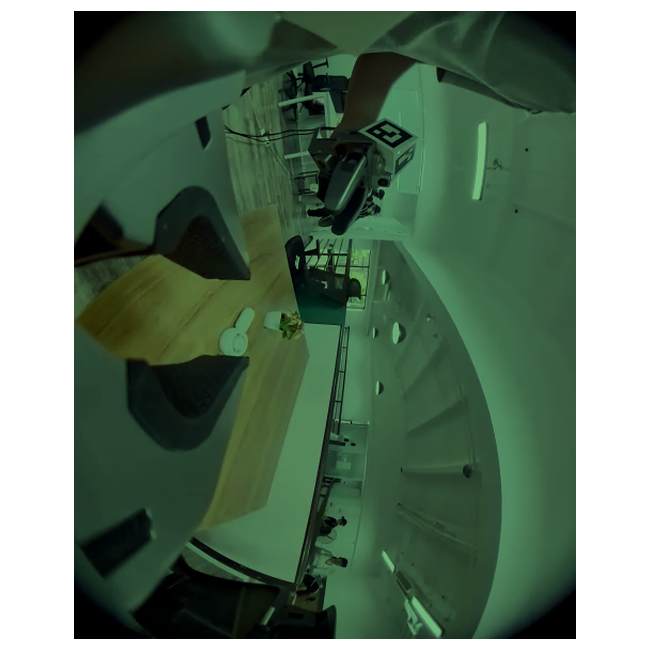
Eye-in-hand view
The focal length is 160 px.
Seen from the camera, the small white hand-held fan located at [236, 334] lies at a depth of 0.378 m.
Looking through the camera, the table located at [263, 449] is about 0.584 m away.
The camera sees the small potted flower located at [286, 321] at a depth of 0.541 m.
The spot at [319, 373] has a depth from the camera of 1.132 m.
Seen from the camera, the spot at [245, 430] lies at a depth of 0.471 m.
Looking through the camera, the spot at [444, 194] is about 2.099 m away.
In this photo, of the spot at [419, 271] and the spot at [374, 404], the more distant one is the spot at [374, 404].
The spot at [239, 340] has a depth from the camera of 0.384 m.
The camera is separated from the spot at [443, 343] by 3.570 m.
